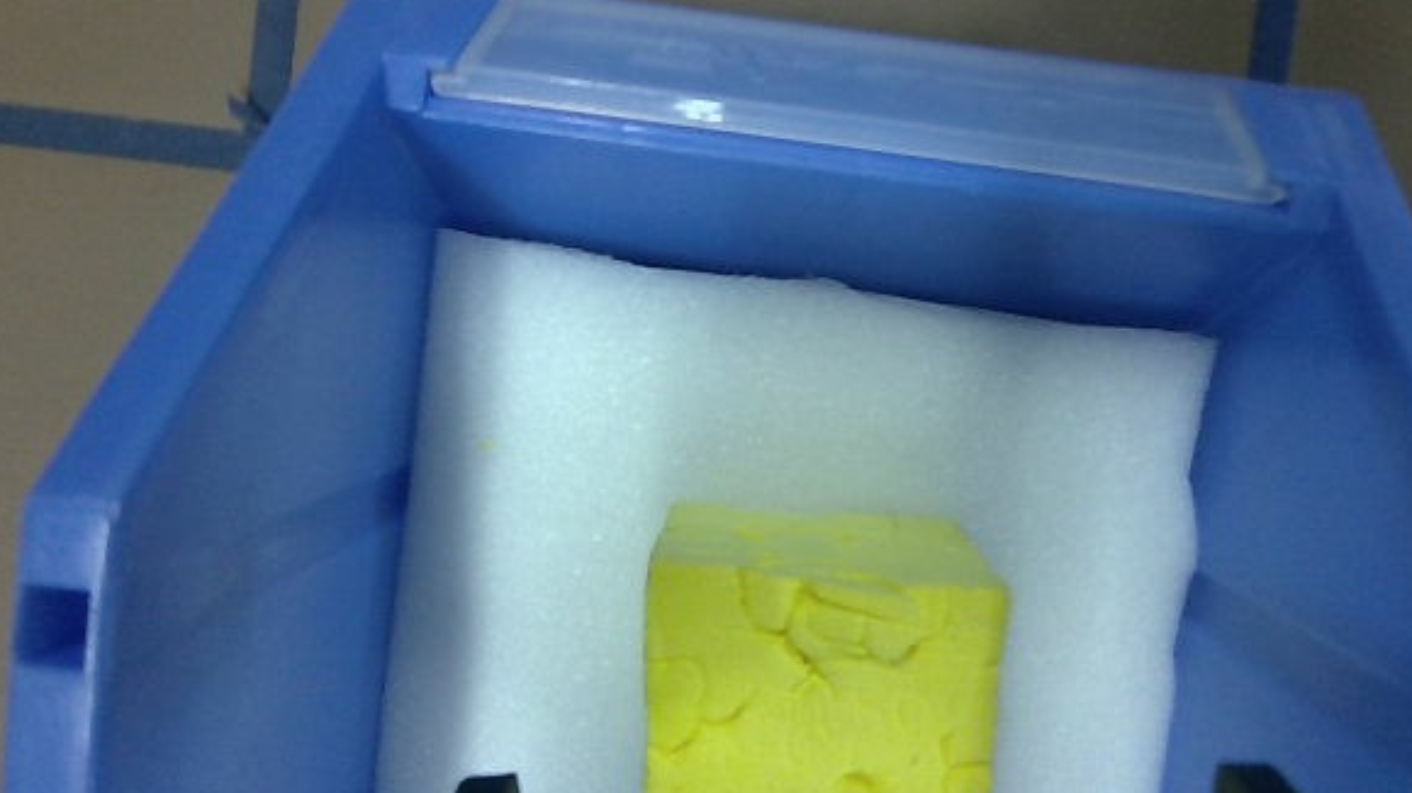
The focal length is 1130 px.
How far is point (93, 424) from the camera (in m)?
0.147
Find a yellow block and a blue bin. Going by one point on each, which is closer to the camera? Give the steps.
Yellow block: at (824, 709), depth ≈ 18.7 cm
Blue bin: at (181, 536), depth ≈ 15.5 cm
Compare the depths: 15.5 < 18.7
Answer: blue bin
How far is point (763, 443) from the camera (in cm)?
24.4
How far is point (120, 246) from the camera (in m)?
0.274
